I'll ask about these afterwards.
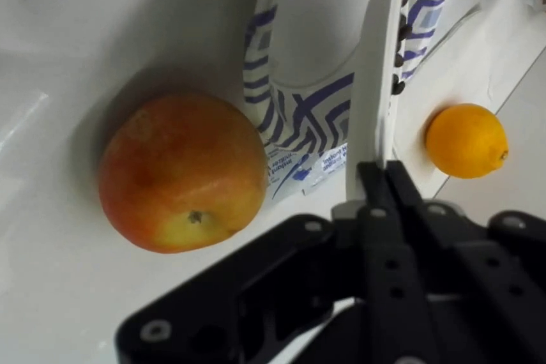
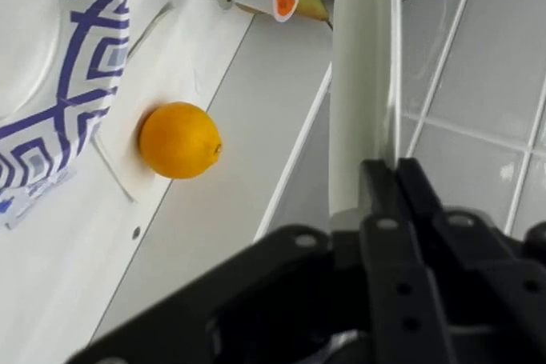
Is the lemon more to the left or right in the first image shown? right
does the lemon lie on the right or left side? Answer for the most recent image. left
